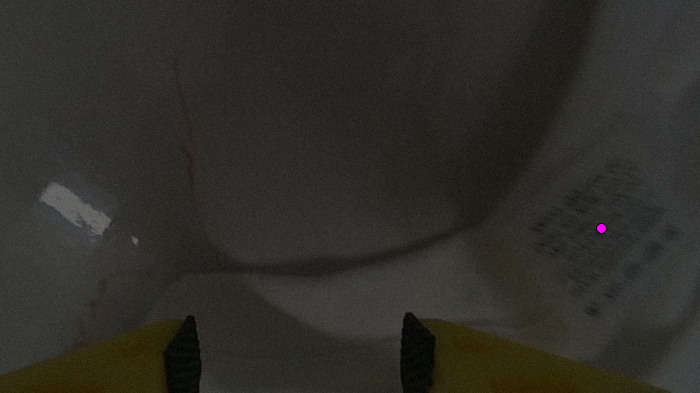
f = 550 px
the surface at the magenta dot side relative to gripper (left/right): right
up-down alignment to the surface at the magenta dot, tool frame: 0.3in up
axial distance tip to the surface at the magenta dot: 1.0in
